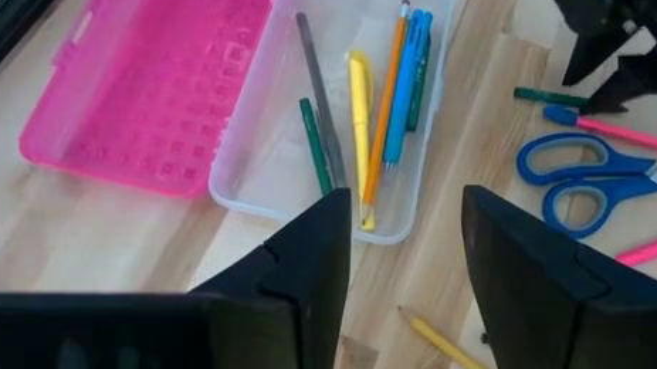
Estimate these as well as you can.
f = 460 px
How far does the hand need to go straight ahead to be even with the supply box at 335,95? Answer in a sentence.
Answer: Along the tool axis, the supply box at 335,95 sits beyond the tool tip by 24.2 centimetres.
How far away along the pointing direction is the orange pencil at 383,111 from the gripper fingertips? Answer in a sentence.
Answer: Moving straight along its axis, the tool tip reaches the level of the orange pencil at 383,111 after 22.3 centimetres.
Could you work out how far sideways the hand must move to line up with the supply box at 335,95? Answer in a sentence.
Answer: Seen from the wrist camera, the supply box at 335,95 is offset from the fingertips by 3.6 centimetres to the left.
Would the tool's pointing direction hit within 3 centimetres of the orange pencil at 383,111?
Answer: no
